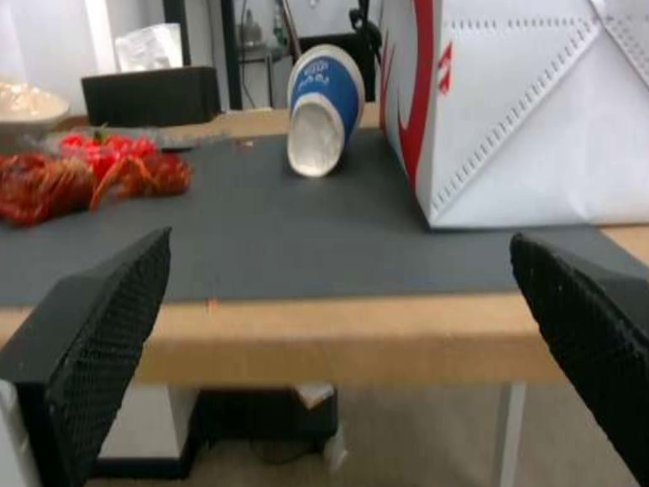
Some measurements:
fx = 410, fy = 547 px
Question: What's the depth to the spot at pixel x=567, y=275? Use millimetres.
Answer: 99 mm from the camera.

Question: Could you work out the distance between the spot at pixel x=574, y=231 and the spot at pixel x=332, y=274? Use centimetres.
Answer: My estimate is 15 cm.

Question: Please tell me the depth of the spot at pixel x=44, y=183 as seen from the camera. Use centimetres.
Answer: I'd estimate 35 cm.

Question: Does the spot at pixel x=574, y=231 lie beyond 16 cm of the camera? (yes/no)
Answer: Yes

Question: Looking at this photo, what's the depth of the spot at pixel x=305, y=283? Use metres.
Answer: Close to 0.23 m.

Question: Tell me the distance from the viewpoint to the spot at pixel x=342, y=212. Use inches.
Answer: It's roughly 12 in from the lens.

